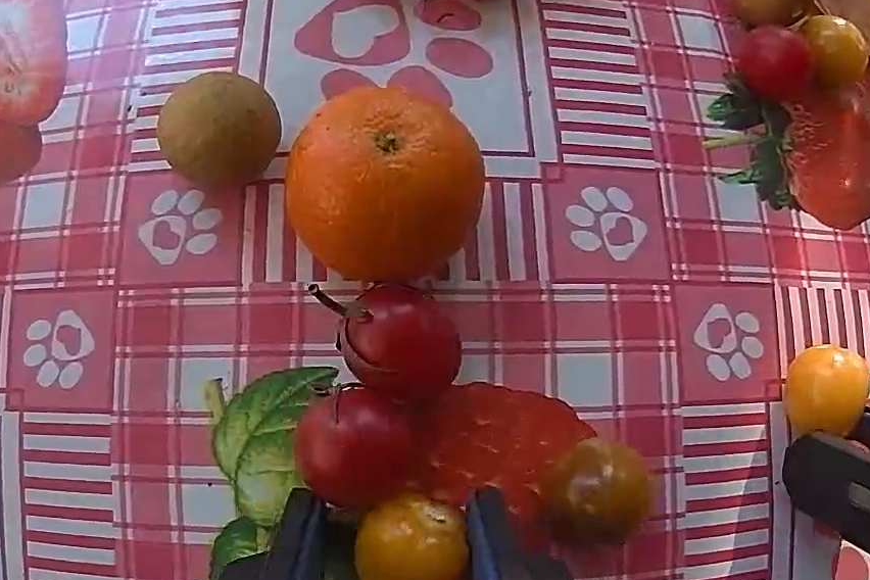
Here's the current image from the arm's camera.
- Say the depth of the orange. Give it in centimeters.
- about 10.7 cm
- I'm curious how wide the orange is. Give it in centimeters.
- about 3.7 cm
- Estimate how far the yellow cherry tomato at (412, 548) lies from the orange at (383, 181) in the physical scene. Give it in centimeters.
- about 6.6 cm
